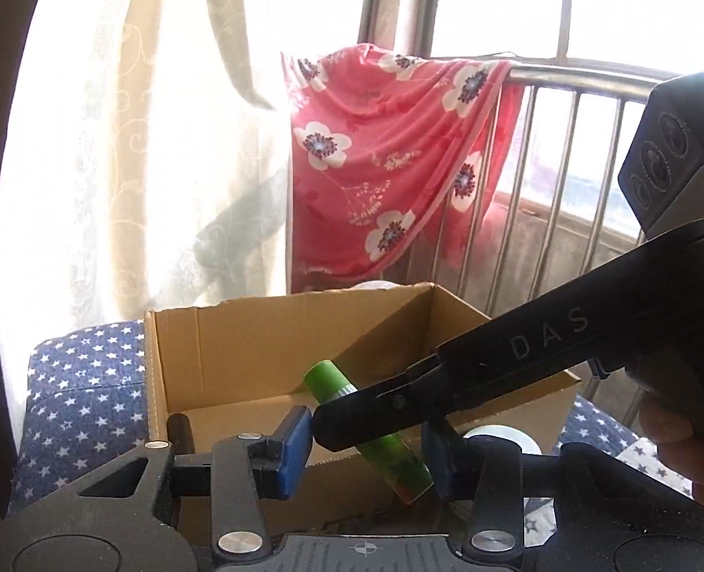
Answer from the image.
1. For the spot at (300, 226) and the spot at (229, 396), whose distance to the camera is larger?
Looks like the spot at (300, 226).
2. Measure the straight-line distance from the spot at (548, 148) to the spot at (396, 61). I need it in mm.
The distance is about 615 mm.
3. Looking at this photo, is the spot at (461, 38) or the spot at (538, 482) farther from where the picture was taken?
The spot at (461, 38) is farther.
